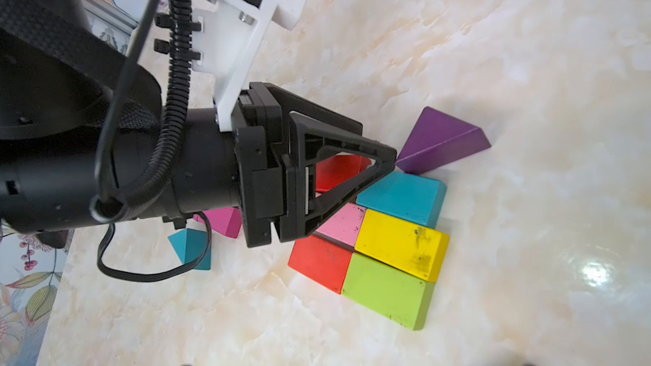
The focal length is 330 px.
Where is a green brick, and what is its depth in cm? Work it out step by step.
Position in the image: (380, 287)
Endpoints: (346, 276), (427, 308)
Span in the image = √((427 − 346)² + (308 − 276)²) = 87 px
Real span ≈ 6.1 cm
Distance from the camera = focal length × real span / span in the image = 330 × 6.1 / 87 = 23.1 cm
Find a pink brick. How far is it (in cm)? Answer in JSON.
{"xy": [342, 228], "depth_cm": 25.0}
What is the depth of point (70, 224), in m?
0.158
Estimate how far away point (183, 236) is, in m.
0.346
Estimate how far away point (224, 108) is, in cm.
16.8
